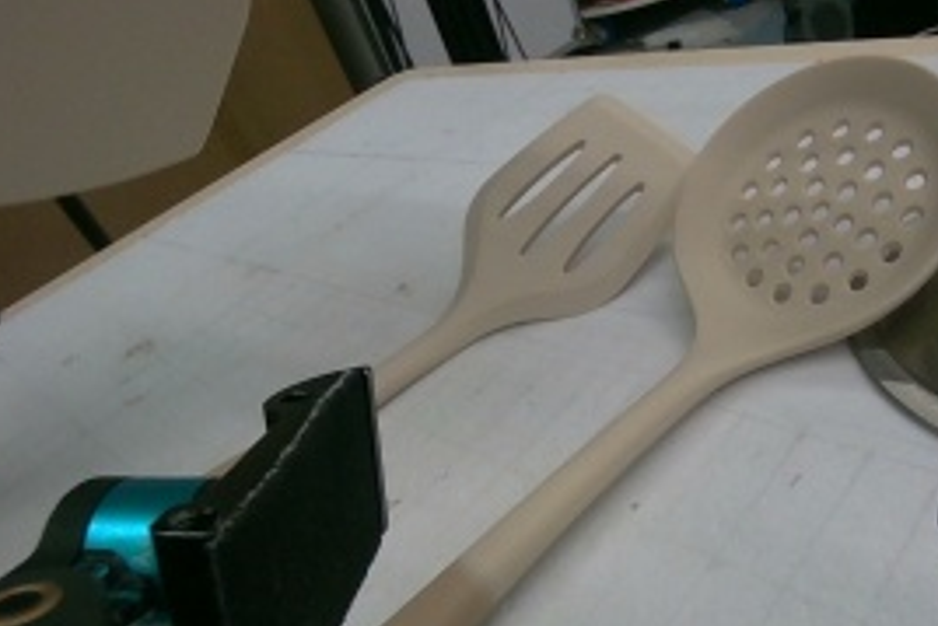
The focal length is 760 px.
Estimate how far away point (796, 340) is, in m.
0.232
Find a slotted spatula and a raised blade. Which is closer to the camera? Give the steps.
Slotted spatula: at (561, 208), depth ≈ 30.8 cm
Raised blade: at (54, 75), depth ≈ 21.5 cm
Depths: 21.5 < 30.8
Answer: raised blade
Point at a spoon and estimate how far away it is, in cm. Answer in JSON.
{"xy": [824, 190], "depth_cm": 25.3}
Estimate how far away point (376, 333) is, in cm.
33.7
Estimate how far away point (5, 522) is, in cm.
31.1
